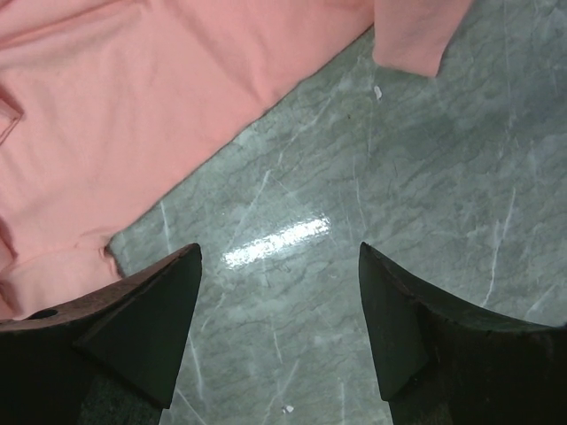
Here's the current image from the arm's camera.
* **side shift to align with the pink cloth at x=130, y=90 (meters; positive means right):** -0.10
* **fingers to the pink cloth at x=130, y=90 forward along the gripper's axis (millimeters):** 128
